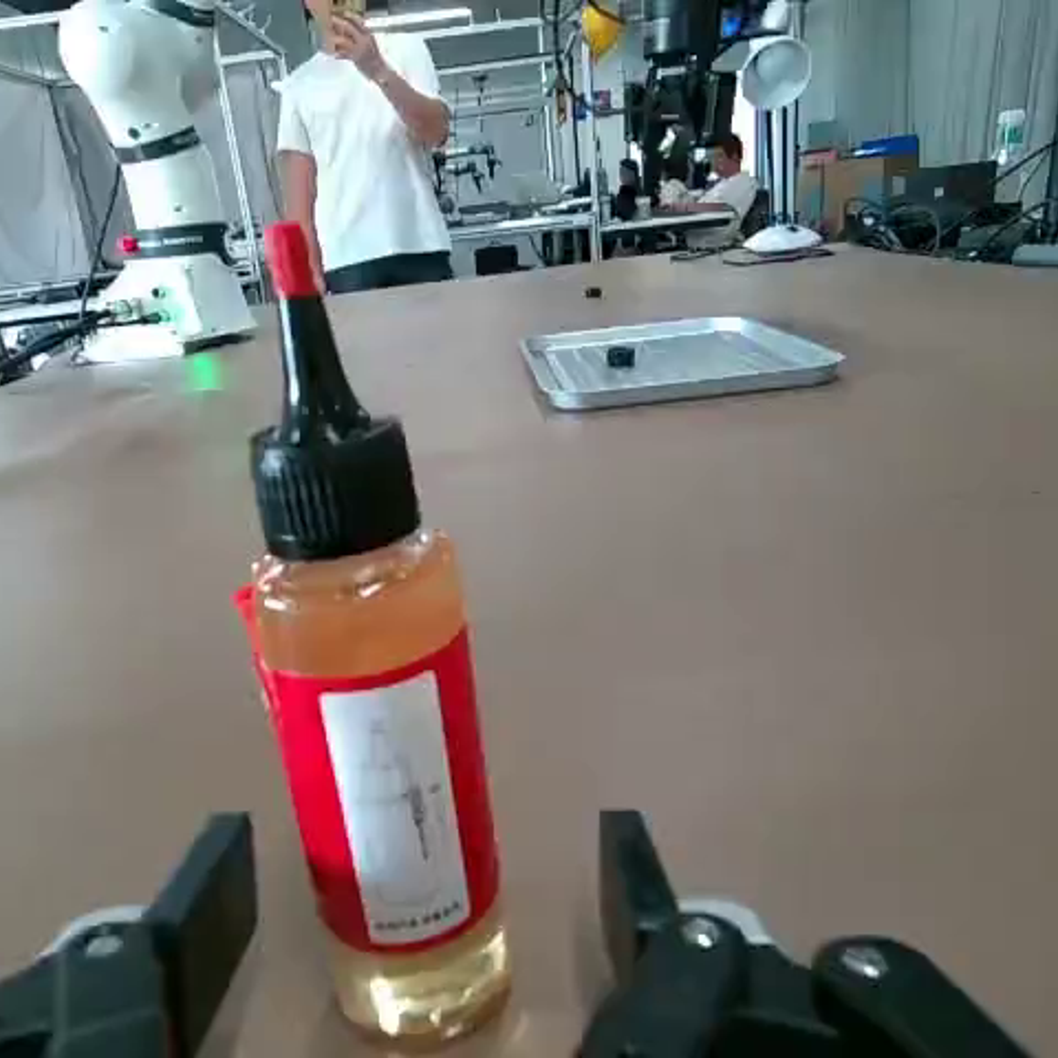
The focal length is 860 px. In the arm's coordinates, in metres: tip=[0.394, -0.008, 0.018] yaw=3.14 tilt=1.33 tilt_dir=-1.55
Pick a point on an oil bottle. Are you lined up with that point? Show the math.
Oil bottle: at (369, 770)
Where the gripper would land if lowered vertically: (448, 930)
Error right in the image ≈ -0.003 m
Error up in the image ≈ -0.026 m (measured in the arm's xy plane; from this camera angle, the point appears above the landing spot)
Image right, in the arm's axes = (cos(yaw), sin(yaw)) = (cos(3.14), sin(3.14)) = (-1.000, 0.002)
Image up, in the arm's axes = (-sin(yaw), cos(yaw)) = (-0.002, -1.000)
Move = error right × image right + error up × image up = -0.003 × (-1.000, 0.002) + (-0.026) × (-0.002, -1.000) = (0.003, 0.026) m
Target = tip + move = (0.394, -0.008) + (0.003, 0.026) = (0.397, 0.018) m
Distance to move = √(0.003² + 0.026²) = 0.026 m
Lined up (within 0.02 m)? 0.026 ≥ 0.02, so no
